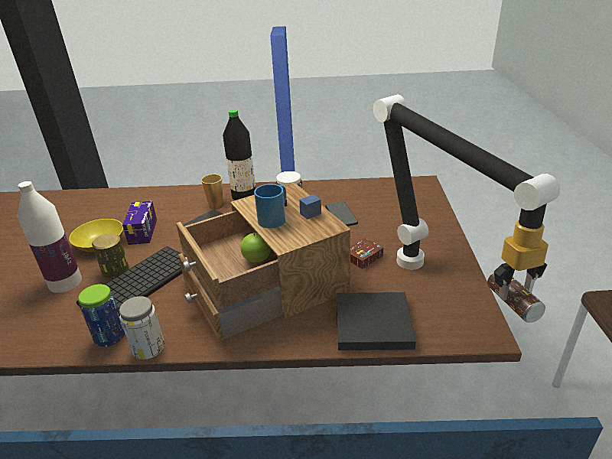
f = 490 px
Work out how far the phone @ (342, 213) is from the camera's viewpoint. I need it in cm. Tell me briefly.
About 158 centimetres from the camera.
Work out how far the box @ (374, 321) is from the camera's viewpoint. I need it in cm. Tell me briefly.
About 114 centimetres from the camera.
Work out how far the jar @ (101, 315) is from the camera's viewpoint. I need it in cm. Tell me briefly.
About 109 centimetres from the camera.
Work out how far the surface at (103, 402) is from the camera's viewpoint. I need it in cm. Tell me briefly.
About 193 centimetres from the camera.
